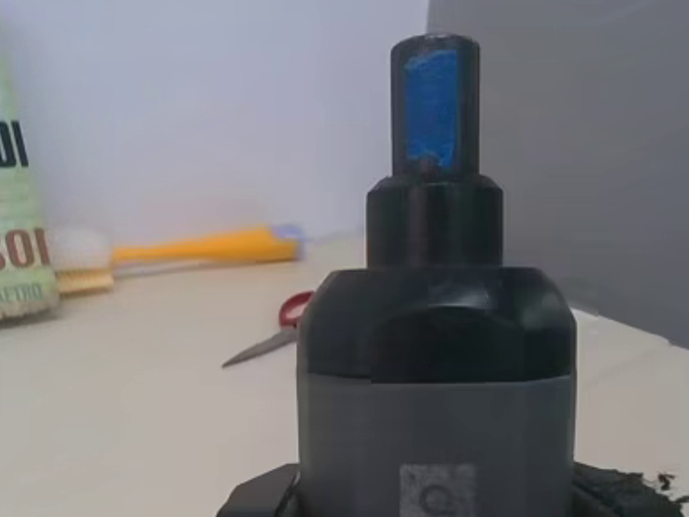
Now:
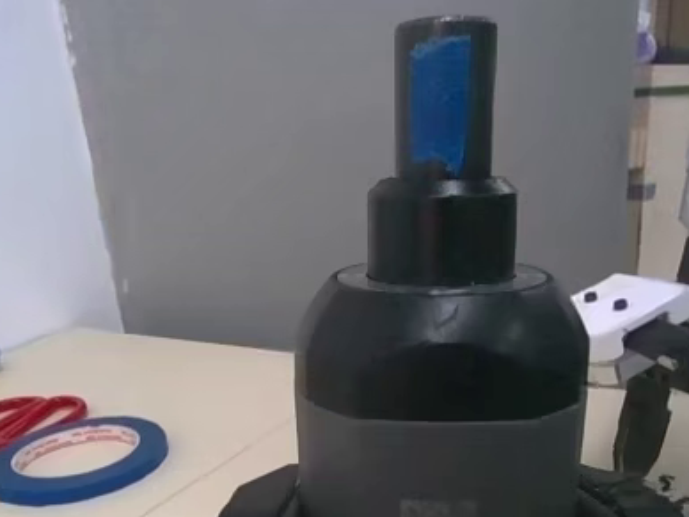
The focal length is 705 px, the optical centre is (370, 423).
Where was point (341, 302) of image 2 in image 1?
on the gripper
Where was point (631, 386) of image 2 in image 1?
out of view
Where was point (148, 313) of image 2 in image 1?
hidden
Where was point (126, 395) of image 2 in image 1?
hidden
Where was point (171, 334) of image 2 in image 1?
hidden
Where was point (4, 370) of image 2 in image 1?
[304, 260]
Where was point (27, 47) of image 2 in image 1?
out of view
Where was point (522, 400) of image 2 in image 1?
on the gripper
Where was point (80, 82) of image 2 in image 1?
out of view
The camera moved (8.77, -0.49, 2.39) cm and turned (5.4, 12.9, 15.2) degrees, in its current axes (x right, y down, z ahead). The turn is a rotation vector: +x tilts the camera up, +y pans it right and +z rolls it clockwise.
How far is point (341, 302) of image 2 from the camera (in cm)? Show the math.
Match in image 1: it moves with the camera, so can't triangulate
Estimated depth ~ 7.3 cm
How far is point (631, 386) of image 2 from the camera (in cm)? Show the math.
Match in image 1: out of view, so can't triangulate
Estimated depth ~ 33.6 cm
